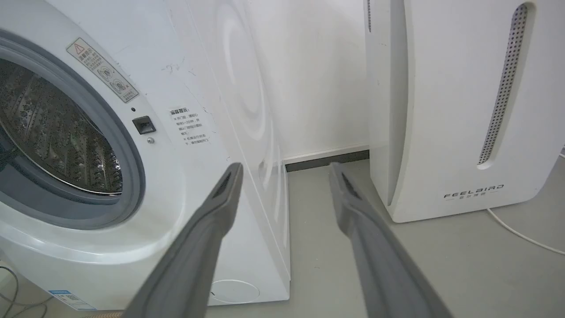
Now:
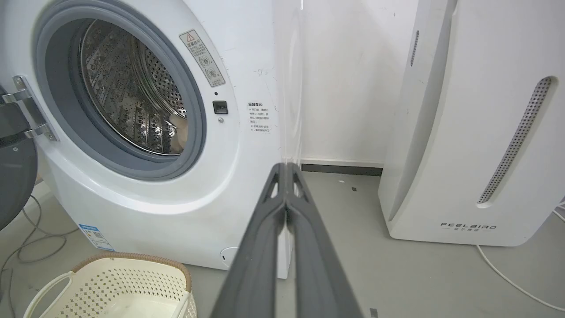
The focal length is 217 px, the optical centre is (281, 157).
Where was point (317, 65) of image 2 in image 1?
[273, 56]
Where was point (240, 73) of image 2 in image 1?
[147, 77]
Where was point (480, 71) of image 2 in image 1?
[446, 14]
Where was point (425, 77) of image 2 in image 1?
[386, 38]
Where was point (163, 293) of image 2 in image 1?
out of view
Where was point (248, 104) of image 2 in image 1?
[170, 113]
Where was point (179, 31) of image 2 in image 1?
[64, 43]
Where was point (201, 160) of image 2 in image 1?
[147, 193]
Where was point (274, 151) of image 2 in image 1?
[223, 162]
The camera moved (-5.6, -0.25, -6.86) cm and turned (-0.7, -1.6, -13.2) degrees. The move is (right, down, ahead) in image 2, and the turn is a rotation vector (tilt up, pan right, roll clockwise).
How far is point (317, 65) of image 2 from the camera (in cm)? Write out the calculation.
In image 1: (273, 56)
Lens distortion: small
Corrected for the turn = (273, 56) rotated by (0.7, 1.6, 13.2) degrees = (303, 54)
Disparity in x = 303 - 317 = -14 px
Pixels from centre = 303 - 281 = 22 px
Depth = (focal length × move right - pixels from centre × move ahead) / disparity = (217 × (-5.6) - 22 × (-6.86)) / (-14) = (-1215.2 - (-150.92)) / (-14) = -1064.28 / (-14) = 76.0 cm
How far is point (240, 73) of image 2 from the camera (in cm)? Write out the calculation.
In image 1: (147, 77)
Lens distortion: small
Corrected for the turn = (147, 77) rotated by (0.7, 1.6, 13.2) degrees = (176, 48)
Disparity in x = 176 - 240 = -64 px
Pixels from centre = 176 - 281 = -105 px
Depth = (focal length × move right - pixels from centre × move ahead) / disparity = (217 × (-5.6) - (-105) × (-6.86)) / (-64) = (-1215.2 - 720.3) / (-64) = -1935.5 / (-64) = 30.2 cm
